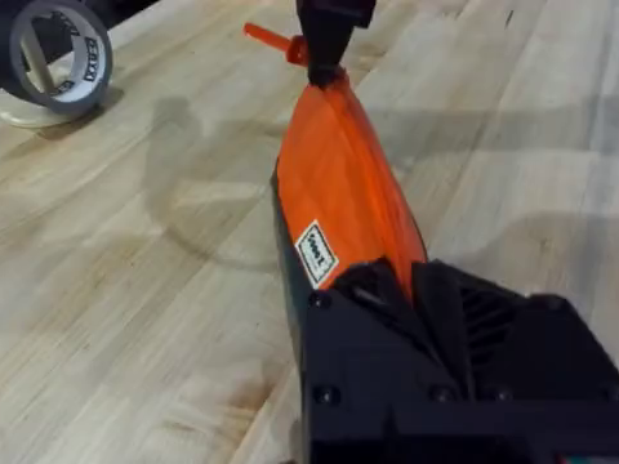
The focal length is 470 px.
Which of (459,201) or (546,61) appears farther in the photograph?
(546,61)

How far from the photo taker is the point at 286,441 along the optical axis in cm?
25.8

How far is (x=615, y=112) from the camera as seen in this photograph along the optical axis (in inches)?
18.76

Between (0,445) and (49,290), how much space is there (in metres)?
0.102

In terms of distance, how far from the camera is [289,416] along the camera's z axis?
266 mm

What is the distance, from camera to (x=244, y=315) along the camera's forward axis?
0.310m

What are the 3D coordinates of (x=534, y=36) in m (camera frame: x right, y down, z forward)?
(0.271, -0.236, 0.578)

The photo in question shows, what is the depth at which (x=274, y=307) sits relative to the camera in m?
0.314

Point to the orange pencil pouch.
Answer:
(338,193)

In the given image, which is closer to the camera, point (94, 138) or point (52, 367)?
point (52, 367)

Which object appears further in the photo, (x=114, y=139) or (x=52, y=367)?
(x=114, y=139)

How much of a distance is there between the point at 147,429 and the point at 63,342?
8.4cm

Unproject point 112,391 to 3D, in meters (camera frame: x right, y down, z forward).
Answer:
(-0.116, 0.094, 0.272)

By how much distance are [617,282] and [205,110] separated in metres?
0.376

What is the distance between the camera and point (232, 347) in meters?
0.294

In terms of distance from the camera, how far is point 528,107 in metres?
0.478

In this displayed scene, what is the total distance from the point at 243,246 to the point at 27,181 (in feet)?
0.653

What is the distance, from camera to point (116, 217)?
364 mm
